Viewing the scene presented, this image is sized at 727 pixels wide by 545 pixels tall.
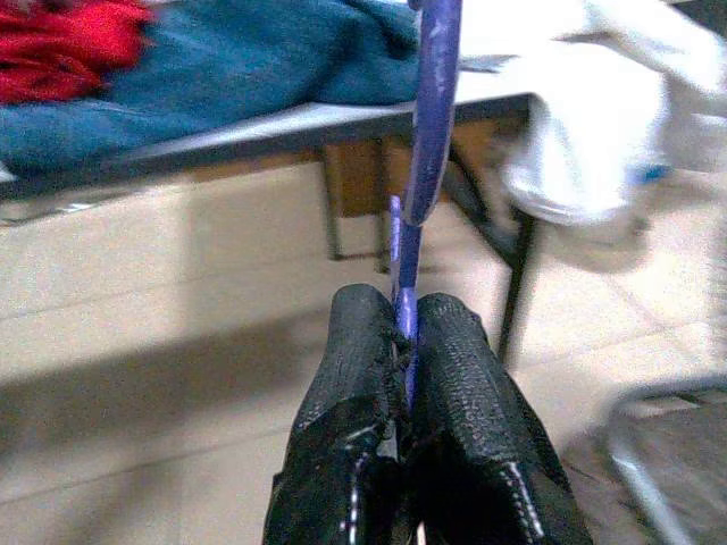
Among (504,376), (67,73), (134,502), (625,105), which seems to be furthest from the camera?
(134,502)

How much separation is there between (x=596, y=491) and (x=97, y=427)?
0.902 m

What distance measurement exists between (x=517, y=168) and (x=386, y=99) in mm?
129

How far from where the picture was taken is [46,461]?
0.877 meters

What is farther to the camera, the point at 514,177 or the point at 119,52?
the point at 514,177

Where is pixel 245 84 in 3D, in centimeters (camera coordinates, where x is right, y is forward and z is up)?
(-8.2, 32.3, 13.0)

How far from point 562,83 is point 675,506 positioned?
1.176 ft

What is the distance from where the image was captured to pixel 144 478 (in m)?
0.847

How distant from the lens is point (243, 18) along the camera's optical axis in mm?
313

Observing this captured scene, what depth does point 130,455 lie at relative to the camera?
87.7 cm

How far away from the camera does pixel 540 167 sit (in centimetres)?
37.7

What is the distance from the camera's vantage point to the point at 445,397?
63mm

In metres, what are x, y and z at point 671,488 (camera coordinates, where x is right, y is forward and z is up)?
(0.264, 0.394, -0.187)

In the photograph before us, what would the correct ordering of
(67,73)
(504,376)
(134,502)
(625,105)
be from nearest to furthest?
(504,376) → (67,73) → (625,105) → (134,502)

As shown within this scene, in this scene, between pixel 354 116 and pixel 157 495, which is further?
pixel 157 495

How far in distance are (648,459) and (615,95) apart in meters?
0.317

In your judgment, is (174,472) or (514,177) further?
(174,472)

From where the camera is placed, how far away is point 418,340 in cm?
8.1

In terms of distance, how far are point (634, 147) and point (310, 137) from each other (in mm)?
276

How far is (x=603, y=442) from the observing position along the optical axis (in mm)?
436

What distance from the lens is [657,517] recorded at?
14.75 inches

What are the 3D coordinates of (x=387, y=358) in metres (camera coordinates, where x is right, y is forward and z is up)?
(0.004, 0.070, -0.013)

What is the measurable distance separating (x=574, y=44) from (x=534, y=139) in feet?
0.293
